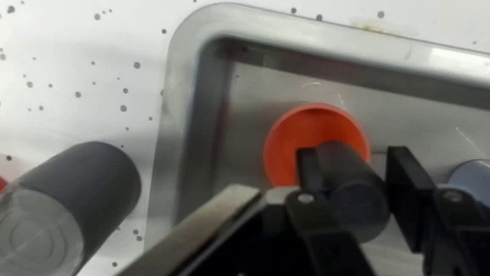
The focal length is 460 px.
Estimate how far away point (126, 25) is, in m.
0.218
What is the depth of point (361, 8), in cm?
20.6
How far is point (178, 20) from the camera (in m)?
0.215
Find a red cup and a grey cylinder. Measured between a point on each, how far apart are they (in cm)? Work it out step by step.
Red cup: pixel (316, 124), depth ≈ 22.8 cm
Grey cylinder: pixel (48, 220), depth ≈ 17.4 cm
Offset across the image ≈ 11.2 cm
Depth offset = 22.8 - 17.4 = 5.4 cm
Straight-line distance = √(offset across the image² + depth offset²) = √(11.2² + 5.4²) = 12.4 cm
